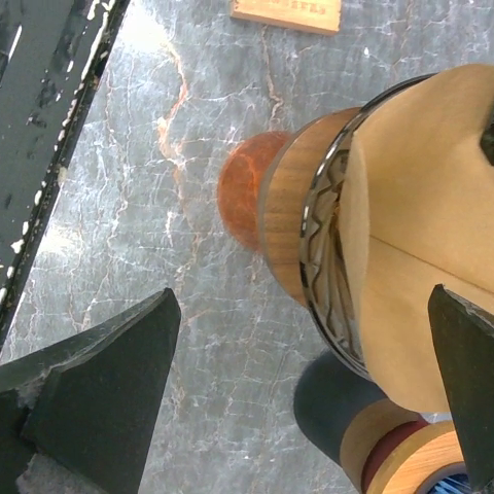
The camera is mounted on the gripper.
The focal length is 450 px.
What's the forward offset of the dripper at pixel (322, 252) from the fingertips along the tool axis?
Answer: 0.8 cm
Give me the side offset to the dripper at pixel (322, 252), measured from the fingertips.
Answer: 0.6 cm to the right
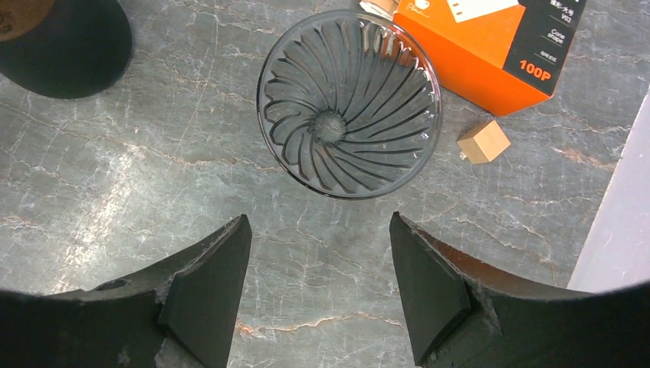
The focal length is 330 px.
What's the forward offset of the small cube at pixel (483, 142) from the fingertips along the tool axis?
Answer: 11.4 cm
Give me the side offset to the small cube at pixel (483, 142), measured from the fingertips.
Answer: 13.1 cm to the right
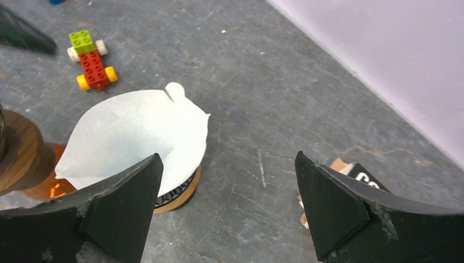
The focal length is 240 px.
What's the forward offset of the filter at pixel (137, 131) from the fingertips along the tool axis?
Answer: 4.5 cm
Give me the side offset to the filter at pixel (137, 131), measured from the fingertips.
Answer: 7.8 cm to the left
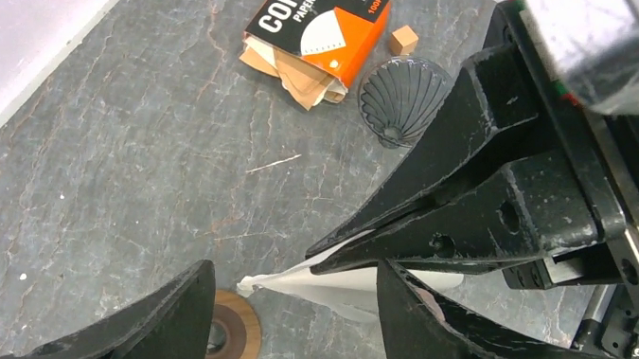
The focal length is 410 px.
What's the forward offset of the filter box at pixel (318, 27) from the fingertips along the tool axis?
Answer: 39.7 cm
Give me the side offset to the dark fluted dripper at pixel (405, 98), measured from the fingertips.
Answer: 12.7 cm to the right
